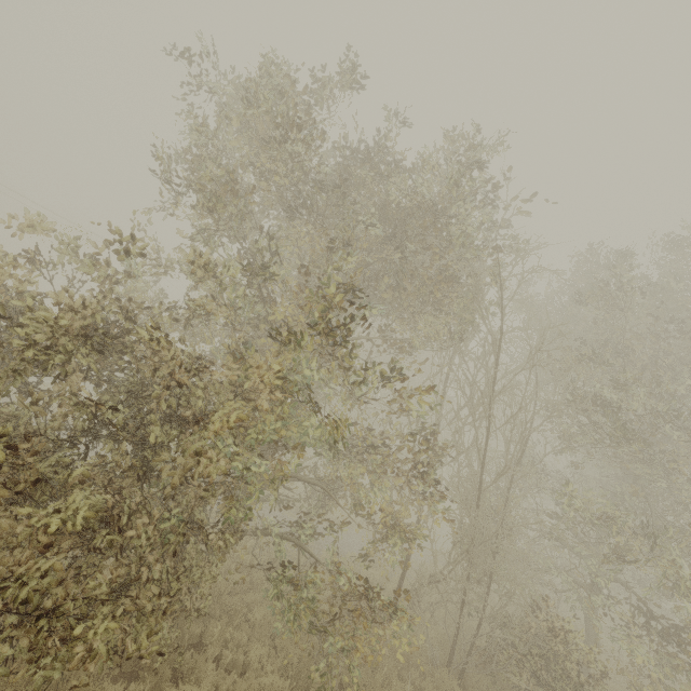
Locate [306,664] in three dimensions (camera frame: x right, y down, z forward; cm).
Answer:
(-80, 648, 702)

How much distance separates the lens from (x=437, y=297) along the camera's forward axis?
816 centimetres

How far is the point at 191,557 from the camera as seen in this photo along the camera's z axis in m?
6.27

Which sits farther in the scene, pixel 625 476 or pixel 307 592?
pixel 625 476

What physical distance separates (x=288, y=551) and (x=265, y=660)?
594 cm

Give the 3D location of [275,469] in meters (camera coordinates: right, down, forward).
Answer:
(-1.03, 1.82, 5.09)

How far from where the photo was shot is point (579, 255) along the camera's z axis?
14477mm

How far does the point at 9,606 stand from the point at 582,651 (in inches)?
450

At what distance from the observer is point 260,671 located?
6.71 m

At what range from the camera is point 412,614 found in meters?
7.27

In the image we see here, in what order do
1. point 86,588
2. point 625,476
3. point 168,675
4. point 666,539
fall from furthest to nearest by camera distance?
1. point 625,476
2. point 666,539
3. point 168,675
4. point 86,588

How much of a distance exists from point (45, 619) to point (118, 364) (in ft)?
9.89

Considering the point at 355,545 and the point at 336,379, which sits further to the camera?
the point at 355,545

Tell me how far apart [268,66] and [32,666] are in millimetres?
9358

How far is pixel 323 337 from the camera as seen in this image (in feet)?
13.6

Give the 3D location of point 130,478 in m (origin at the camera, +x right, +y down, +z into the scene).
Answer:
(-3.08, 1.91, 4.95)

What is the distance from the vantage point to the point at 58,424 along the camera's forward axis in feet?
14.7

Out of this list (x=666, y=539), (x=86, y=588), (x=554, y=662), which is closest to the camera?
(x=86, y=588)

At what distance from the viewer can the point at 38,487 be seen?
4.30 metres

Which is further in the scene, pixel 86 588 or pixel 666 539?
pixel 666 539

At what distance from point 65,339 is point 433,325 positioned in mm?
6883

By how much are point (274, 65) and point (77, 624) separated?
9276 mm

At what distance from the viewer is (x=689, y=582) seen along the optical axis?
765cm
